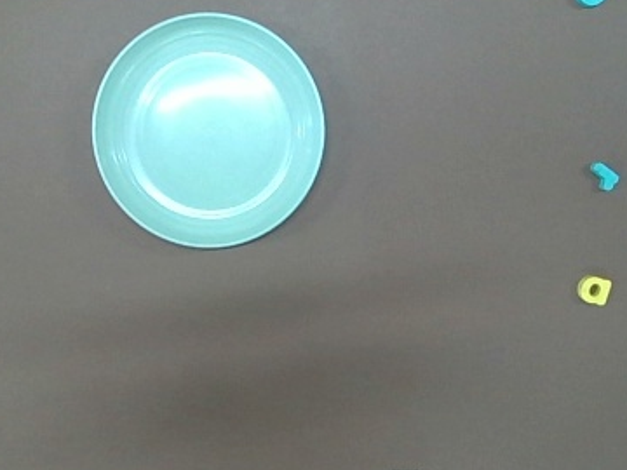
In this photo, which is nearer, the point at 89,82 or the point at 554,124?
the point at 89,82

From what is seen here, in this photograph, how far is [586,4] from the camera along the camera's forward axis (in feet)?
1.97

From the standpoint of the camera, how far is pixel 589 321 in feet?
2.11

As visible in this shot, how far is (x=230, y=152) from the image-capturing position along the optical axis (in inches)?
22.92

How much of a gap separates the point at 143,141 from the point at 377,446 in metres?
0.35

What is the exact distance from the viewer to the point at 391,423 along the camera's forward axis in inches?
25.08

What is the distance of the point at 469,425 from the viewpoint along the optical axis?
2.114 feet

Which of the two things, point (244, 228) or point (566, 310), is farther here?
point (566, 310)

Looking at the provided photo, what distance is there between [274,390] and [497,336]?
0.21 metres

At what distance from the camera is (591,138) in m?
0.62

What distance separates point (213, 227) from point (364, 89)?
17.8cm

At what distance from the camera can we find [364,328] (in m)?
0.62

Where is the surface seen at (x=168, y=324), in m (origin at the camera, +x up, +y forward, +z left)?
(-0.082, 0.606, 0.133)

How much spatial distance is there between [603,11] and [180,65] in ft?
1.20

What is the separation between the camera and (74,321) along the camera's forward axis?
59.7cm

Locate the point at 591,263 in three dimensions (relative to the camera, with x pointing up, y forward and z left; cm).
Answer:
(-2.6, 63.5, -24.7)

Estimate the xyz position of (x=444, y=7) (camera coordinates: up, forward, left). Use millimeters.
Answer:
(195, 593, -111)

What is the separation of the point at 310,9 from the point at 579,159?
270 millimetres

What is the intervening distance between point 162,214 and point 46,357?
17.6cm

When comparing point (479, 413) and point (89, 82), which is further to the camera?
point (479, 413)

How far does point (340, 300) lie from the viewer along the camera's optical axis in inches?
24.32
